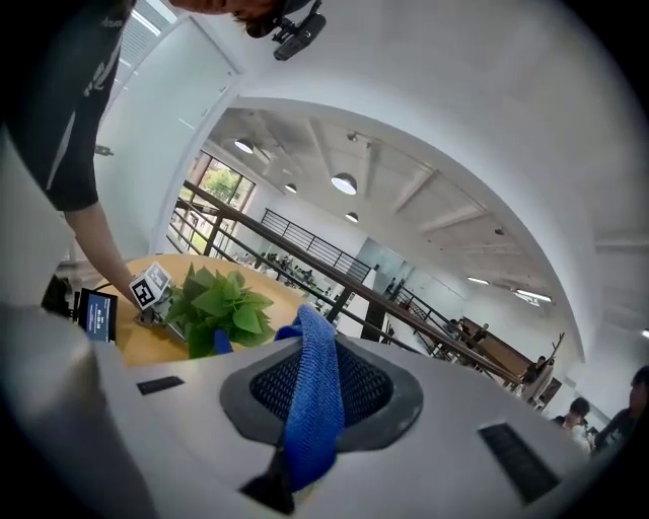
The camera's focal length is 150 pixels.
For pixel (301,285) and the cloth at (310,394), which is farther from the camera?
pixel (301,285)
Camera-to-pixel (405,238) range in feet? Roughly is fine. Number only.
17
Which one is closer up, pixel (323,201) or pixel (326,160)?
pixel (326,160)
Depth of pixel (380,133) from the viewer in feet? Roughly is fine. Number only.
3
